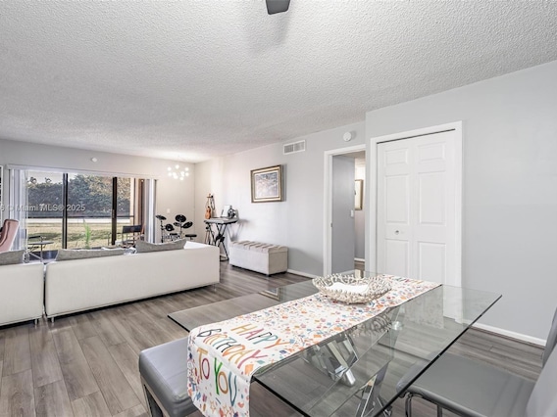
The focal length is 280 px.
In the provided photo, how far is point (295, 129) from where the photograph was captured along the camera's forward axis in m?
4.62

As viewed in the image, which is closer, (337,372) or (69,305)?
(337,372)

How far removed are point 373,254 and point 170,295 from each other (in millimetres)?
2813

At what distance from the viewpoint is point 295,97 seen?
327 centimetres

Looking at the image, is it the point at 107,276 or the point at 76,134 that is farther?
the point at 76,134

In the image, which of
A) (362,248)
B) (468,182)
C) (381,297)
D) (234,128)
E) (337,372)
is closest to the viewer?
(337,372)

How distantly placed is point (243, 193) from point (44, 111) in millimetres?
3694

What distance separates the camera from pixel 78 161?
6105mm

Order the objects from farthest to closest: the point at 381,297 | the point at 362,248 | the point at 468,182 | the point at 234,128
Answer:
the point at 362,248, the point at 234,128, the point at 468,182, the point at 381,297

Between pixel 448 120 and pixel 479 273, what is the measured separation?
1.64 m

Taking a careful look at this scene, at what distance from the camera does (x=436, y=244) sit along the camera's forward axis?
3217mm

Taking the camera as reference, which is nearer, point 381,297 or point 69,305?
point 381,297

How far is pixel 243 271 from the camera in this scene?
17.9 ft

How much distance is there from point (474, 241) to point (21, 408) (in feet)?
12.8

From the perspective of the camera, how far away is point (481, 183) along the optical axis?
2901 millimetres

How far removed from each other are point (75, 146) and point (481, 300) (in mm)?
7101

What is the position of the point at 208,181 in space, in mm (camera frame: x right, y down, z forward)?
(-1892, -726, 7564)

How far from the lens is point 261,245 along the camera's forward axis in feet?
18.1

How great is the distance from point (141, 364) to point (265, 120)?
3.43 metres

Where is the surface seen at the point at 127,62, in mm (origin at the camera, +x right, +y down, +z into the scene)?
(-1332, -1296, 2472)

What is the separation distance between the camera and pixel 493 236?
283 cm

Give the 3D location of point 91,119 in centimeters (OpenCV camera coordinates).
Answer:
(-274, -130, 409)

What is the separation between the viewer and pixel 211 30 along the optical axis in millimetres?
2034
